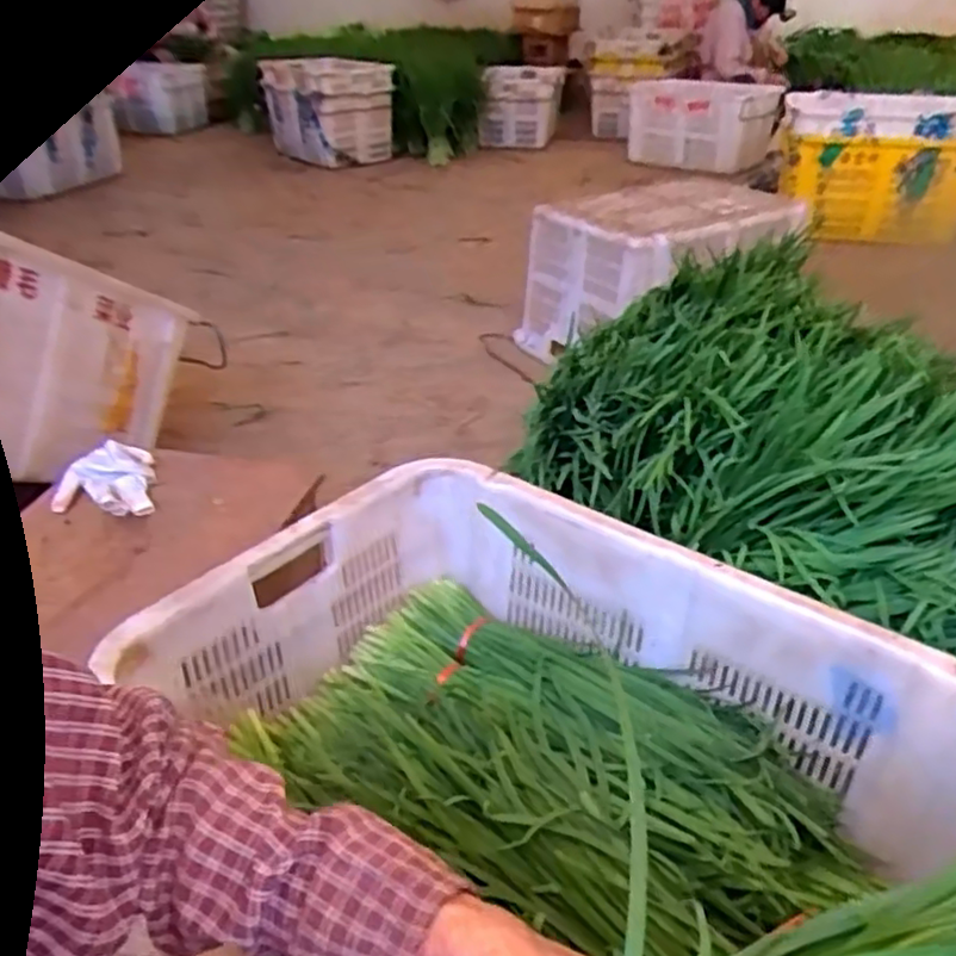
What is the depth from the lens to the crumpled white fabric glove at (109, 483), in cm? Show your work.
Edge pixels: (50, 504), (154, 505)
Real size parallel to the image plane ≈ 13.2 cm
Size in the image = √((154 − 50)² + (505 − 504)²) = 104 px
Focal length ≈ 790 px
Distance = focal length × real size ÷ size in the image = 790 × 13.2 ÷ 104 = 100.3 cm
